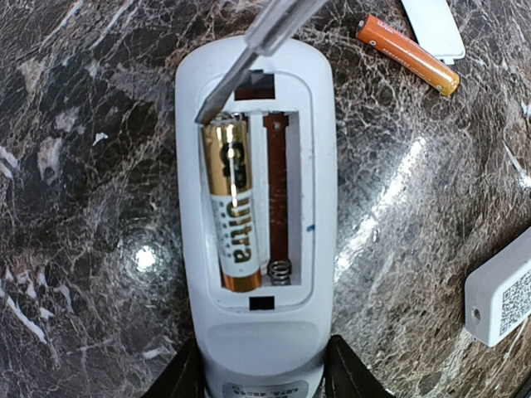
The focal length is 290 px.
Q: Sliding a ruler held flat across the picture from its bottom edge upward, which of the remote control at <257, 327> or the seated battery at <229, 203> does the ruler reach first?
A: the remote control
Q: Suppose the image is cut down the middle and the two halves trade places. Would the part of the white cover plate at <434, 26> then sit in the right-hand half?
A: no
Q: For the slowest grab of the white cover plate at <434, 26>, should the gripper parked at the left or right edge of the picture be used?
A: left
